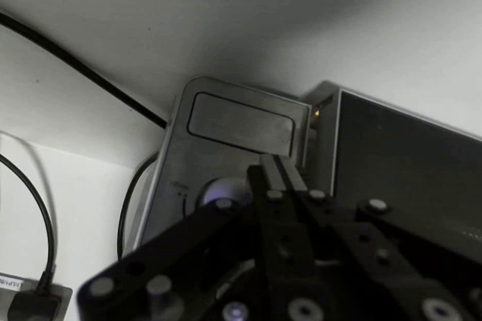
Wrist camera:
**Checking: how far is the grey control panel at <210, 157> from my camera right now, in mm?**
190

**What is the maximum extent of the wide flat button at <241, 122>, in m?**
0.060

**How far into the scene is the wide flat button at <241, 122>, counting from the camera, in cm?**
20.2

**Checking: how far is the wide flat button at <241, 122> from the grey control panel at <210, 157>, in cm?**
2.8

